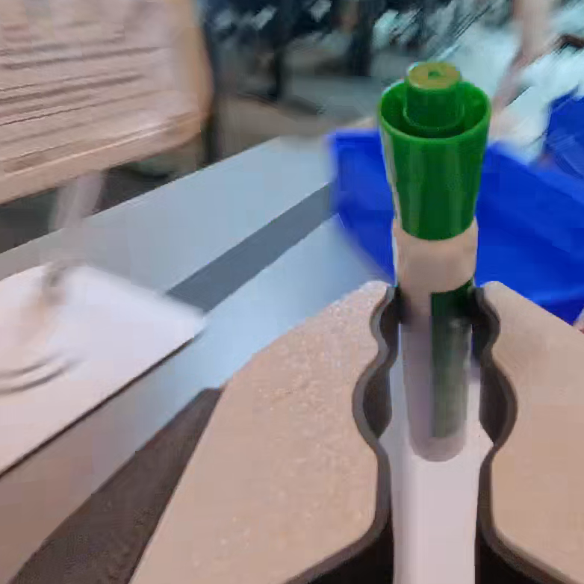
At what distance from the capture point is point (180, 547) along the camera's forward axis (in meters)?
0.074

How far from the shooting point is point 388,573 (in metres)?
0.075

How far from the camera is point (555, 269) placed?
0.631 metres

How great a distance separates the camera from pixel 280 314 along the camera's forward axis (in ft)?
1.825

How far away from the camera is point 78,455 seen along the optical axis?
1.348 feet

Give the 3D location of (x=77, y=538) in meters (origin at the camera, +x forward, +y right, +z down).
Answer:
(0.078, -0.024, 0.030)

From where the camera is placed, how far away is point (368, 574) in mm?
70

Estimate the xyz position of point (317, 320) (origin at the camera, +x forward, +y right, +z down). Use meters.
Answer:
(0.113, 0.006, 0.006)

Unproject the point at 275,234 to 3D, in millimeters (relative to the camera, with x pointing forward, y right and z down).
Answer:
(687, -9, -61)

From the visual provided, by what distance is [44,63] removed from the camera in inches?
15.62

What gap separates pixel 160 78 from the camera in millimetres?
467

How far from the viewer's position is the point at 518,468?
7.5cm
